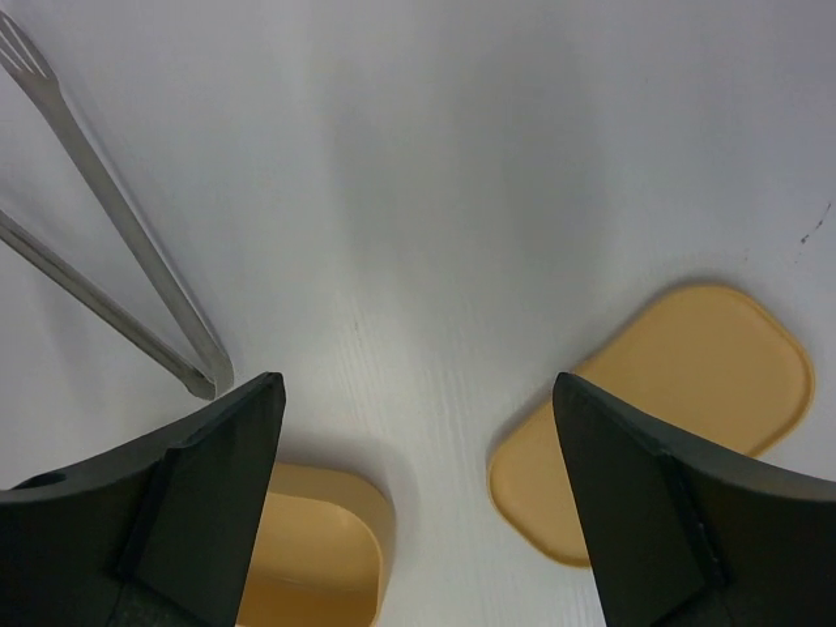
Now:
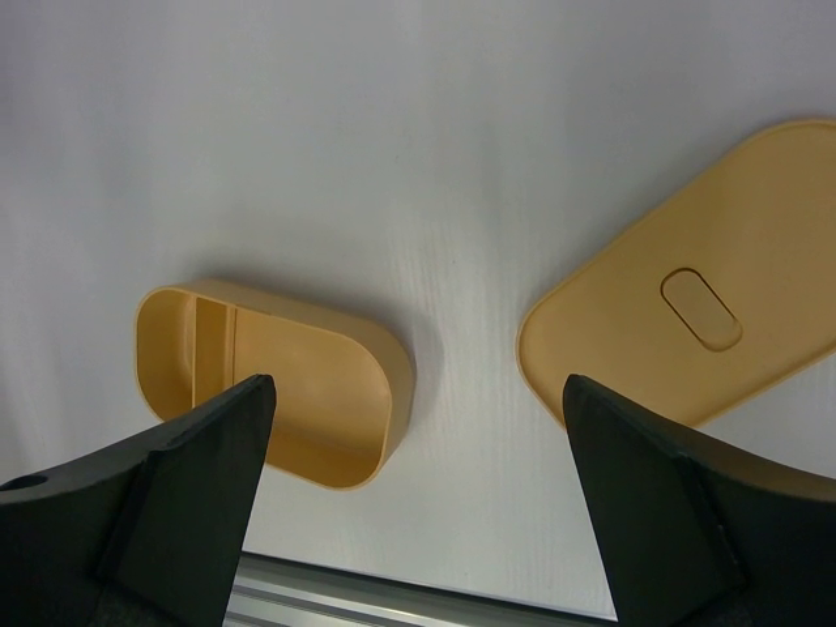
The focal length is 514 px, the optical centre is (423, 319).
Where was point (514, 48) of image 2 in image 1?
[452, 226]
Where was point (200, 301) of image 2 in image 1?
hidden
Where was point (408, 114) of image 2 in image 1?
[360, 284]
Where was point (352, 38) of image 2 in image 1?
[298, 218]
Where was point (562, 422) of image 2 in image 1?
[537, 545]
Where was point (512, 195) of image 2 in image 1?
[466, 350]
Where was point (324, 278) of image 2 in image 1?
[293, 436]
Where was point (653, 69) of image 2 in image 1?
[575, 241]
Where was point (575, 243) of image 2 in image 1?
[528, 387]
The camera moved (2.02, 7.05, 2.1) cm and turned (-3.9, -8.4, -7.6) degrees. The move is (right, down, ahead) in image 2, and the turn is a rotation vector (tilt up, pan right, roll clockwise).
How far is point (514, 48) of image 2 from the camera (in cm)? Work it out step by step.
Match in image 1: (452, 226)
Lens distortion: small
With the camera's turn undone = (452, 226) rotated by (3.9, 8.4, 7.6) degrees = (545, 197)
Parallax in y = 197 - 48 = 149 px
Pixels from centre = 197 - 319 = -122 px
Depth = (focal length · move down - pixels from centre · move ahead) / parallax = (514 · 7.05 - (-122) · 2.1) / 149 = (3623.7 - (-256.2)) / 149 = 3879.9 / 149 = 26.0 cm
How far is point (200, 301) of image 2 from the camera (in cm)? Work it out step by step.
Match in image 1: hidden, so can't triangulate
Estimated depth ≈ 33.3 cm
